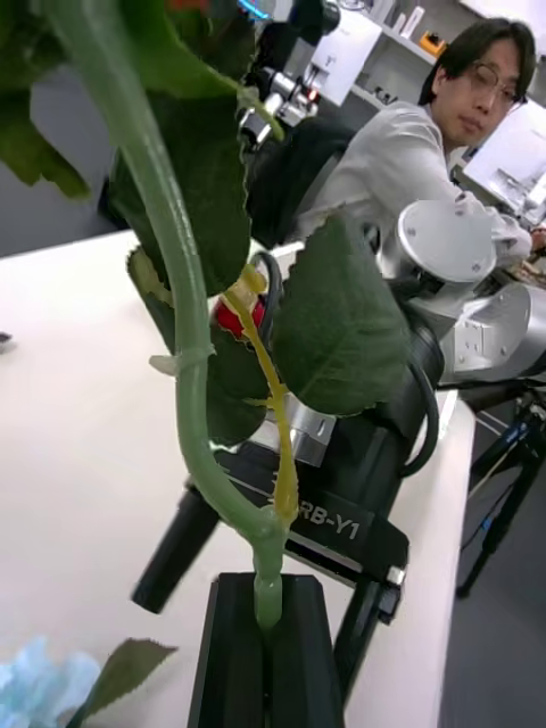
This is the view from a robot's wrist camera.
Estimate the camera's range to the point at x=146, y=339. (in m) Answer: 0.614
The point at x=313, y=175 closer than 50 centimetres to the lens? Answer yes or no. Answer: no
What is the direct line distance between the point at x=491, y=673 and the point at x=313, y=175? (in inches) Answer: 66.0
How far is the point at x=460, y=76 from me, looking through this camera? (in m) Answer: 0.980
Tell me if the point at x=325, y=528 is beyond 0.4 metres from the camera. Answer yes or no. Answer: no
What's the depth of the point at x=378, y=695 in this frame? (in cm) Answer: 42.0
